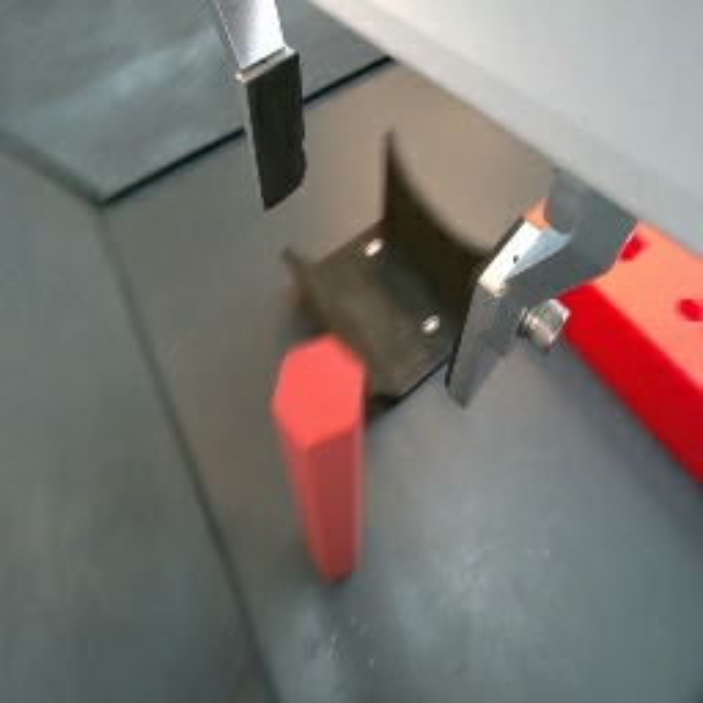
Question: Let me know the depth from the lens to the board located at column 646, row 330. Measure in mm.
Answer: That's 278 millimetres.

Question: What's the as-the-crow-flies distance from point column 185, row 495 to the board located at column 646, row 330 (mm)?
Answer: Just about 311 millimetres.

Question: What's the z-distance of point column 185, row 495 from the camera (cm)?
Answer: Maybe 27.5 centimetres.

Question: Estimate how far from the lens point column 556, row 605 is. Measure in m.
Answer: About 0.256 metres.

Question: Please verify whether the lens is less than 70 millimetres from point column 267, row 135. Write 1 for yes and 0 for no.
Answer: 0

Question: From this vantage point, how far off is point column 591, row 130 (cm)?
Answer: 6.4 centimetres from the camera.

